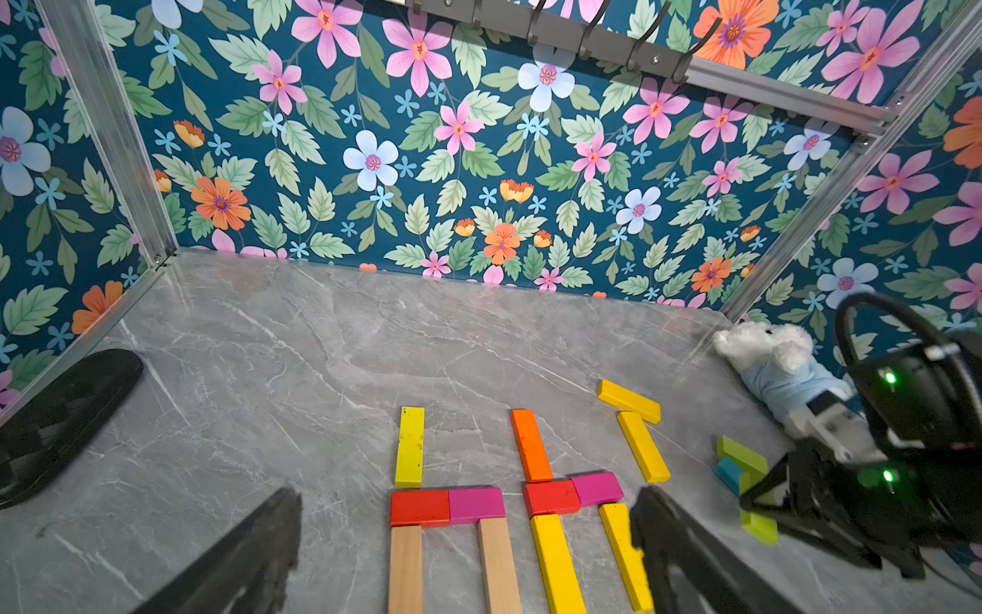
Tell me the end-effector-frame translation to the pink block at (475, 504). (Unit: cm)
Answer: Right 0.1 centimetres; down 25.3 centimetres; forward 17.7 centimetres.
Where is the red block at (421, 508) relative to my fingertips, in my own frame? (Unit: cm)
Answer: Left 5.5 centimetres; down 24.2 centimetres; forward 16.6 centimetres.
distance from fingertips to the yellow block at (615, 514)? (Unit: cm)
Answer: 37.7 centimetres.
